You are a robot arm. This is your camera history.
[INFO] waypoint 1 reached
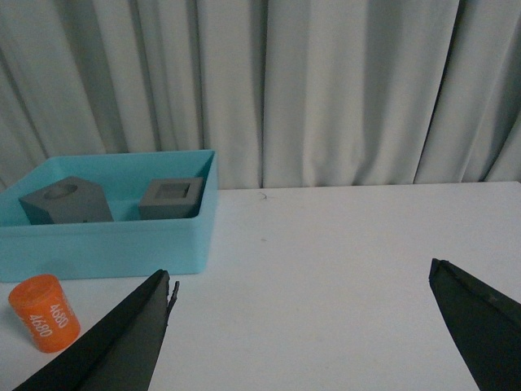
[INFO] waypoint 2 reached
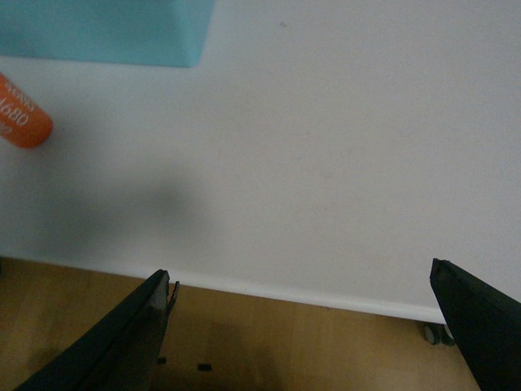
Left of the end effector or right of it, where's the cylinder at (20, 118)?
left

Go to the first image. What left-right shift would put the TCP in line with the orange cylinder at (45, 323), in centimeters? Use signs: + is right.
-24.5

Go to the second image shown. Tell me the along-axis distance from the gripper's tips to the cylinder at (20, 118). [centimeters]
22.0

